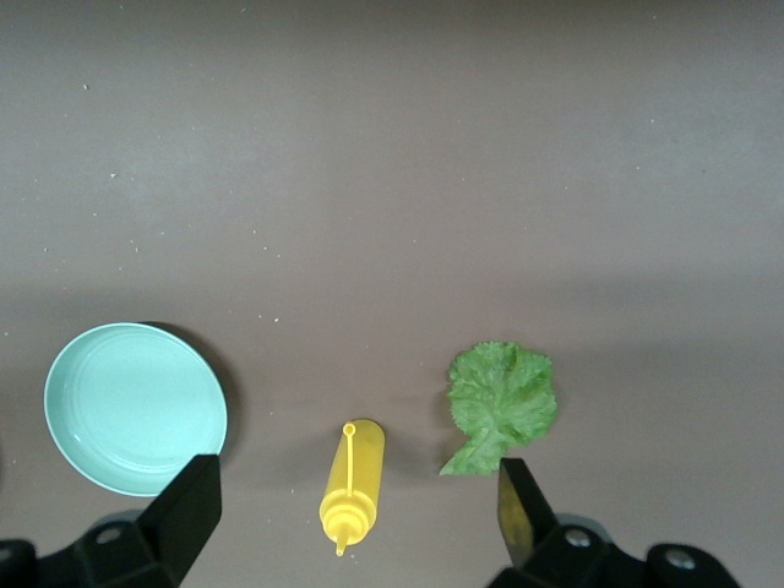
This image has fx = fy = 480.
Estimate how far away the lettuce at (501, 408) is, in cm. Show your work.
True size: about 14.5 cm
Edges: (497, 470), (506, 341)
Size in pixels = sqrt((506 - 497)^2 + (470 - 341)^2) = 129 px
Distance = focal length * true size / size in pixels = 480 * 14.5 / 129 = 54.0 cm
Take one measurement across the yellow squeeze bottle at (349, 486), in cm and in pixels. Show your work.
True size: about 4.5 cm
Edges: (327, 484), (378, 490)
Size in pixels = sqrt((378 - 327)^2 + (490 - 484)^2) = 51 px
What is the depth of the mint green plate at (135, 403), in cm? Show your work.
True size: about 19.1 cm
Edges: (62, 453), (201, 358)
Size in pixels = sqrt((201 - 62)^2 + (453 - 358)^2) = 168 px
Distance = focal length * true size / size in pixels = 480 * 19.1 / 168 = 54.6 cm
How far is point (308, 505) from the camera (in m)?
0.546
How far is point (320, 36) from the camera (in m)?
0.457
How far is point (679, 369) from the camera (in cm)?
50.2
